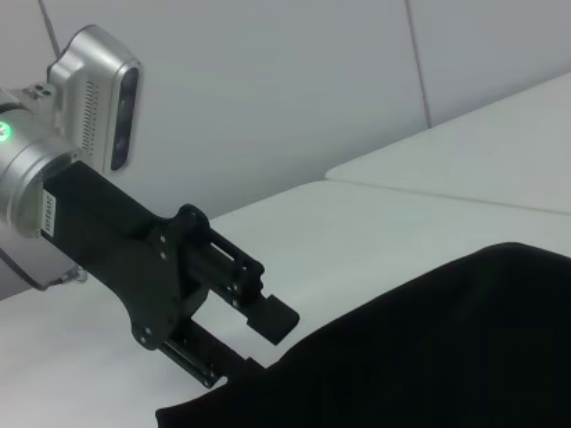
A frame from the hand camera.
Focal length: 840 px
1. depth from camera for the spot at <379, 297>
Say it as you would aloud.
fifty-three centimetres
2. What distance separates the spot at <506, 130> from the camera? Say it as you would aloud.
eighty-eight centimetres
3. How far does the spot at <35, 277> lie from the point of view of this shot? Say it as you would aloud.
eighty-two centimetres
